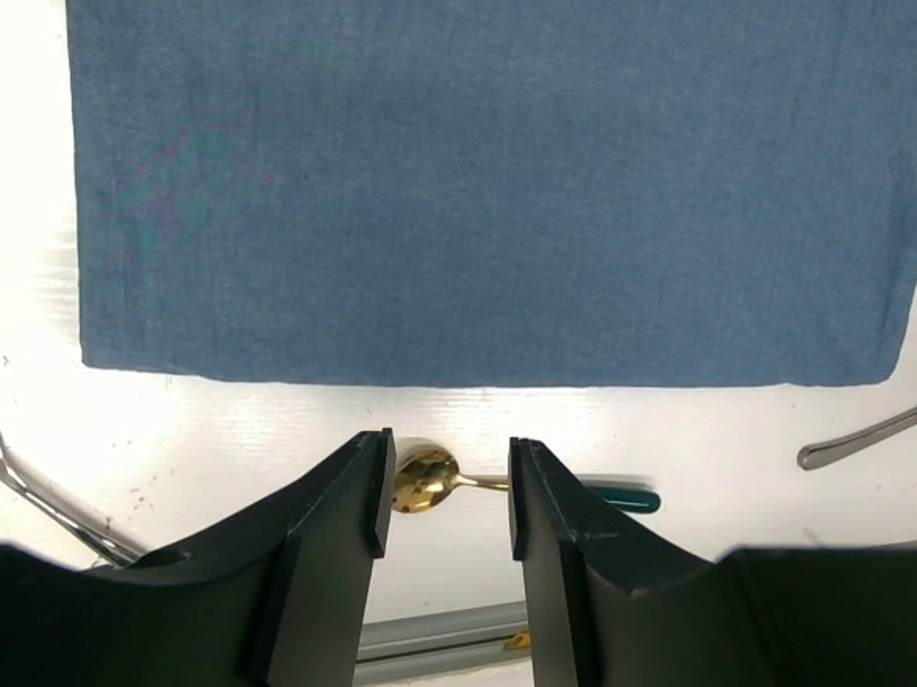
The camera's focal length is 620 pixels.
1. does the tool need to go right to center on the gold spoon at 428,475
No.
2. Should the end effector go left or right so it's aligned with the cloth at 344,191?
Left.
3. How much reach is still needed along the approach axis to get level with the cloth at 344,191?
15.8 centimeters.
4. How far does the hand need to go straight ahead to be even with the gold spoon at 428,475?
9.1 centimeters.
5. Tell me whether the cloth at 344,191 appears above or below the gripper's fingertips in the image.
Above.
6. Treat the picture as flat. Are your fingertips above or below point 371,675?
Above.
